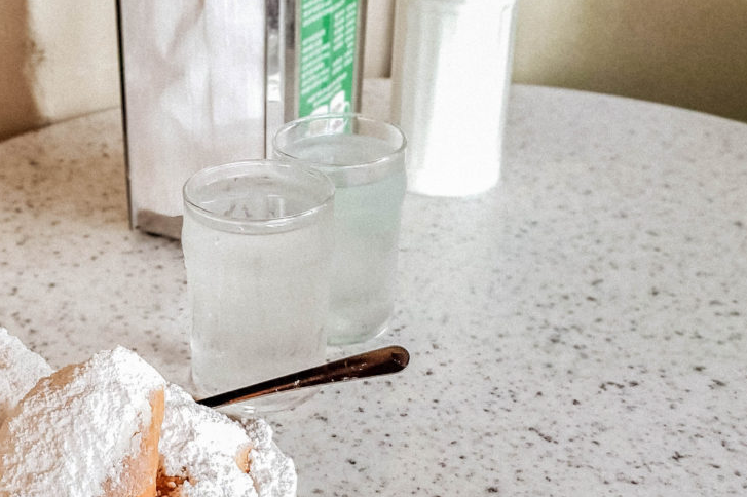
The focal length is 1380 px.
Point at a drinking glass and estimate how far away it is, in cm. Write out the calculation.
Location: (257, 272)
Edges: (248, 409), (263, 162)
Size in pixels = √((263 − 248)² + (409 − 162)²) = 247 px
True size ≈ 9.6 cm
Distance = focal length × true size / size in pixels = 1380 × 9.6 / 247 = 53.6 cm
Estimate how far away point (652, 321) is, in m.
0.601
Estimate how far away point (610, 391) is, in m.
0.555
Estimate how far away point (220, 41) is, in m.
0.603
